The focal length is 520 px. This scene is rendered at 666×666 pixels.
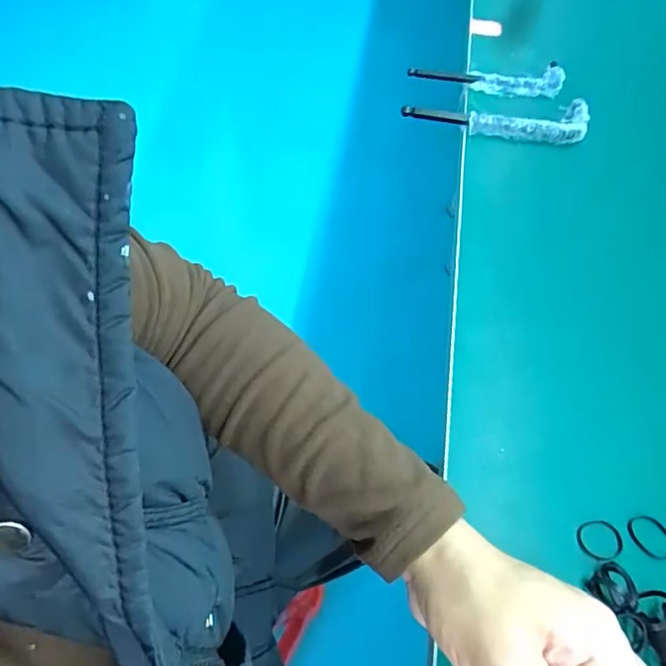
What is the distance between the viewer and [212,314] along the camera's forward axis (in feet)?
0.999

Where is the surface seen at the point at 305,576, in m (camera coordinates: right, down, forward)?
(-0.028, 0.253, 0.542)

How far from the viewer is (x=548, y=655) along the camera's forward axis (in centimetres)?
21.4

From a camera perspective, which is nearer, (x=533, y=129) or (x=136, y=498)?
(x=136, y=498)

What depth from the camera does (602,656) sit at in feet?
0.685

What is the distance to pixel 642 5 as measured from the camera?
0.646 meters

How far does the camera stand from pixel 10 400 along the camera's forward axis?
0.100 metres

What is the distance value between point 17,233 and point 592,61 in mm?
767

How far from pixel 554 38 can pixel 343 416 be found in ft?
2.091

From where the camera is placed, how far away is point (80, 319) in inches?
4.24

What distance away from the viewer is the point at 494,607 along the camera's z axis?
21.5cm

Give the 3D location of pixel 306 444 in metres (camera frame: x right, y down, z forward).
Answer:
(-0.014, 0.059, 0.274)

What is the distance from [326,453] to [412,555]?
64 mm

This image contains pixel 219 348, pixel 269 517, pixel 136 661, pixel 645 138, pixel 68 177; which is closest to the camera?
pixel 68 177

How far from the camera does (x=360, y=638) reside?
0.858 metres

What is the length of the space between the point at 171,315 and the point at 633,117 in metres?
0.681

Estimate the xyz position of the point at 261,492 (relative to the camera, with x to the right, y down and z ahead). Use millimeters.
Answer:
(-59, 132, 434)

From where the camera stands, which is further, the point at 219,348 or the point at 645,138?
the point at 645,138

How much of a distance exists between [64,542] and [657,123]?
0.804m

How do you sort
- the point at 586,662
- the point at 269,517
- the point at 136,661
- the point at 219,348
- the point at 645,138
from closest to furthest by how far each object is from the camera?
the point at 136,661, the point at 586,662, the point at 219,348, the point at 269,517, the point at 645,138

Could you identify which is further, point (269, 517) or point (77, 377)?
point (269, 517)

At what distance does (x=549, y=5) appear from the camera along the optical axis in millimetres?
663

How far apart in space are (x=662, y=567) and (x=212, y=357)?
0.310 m
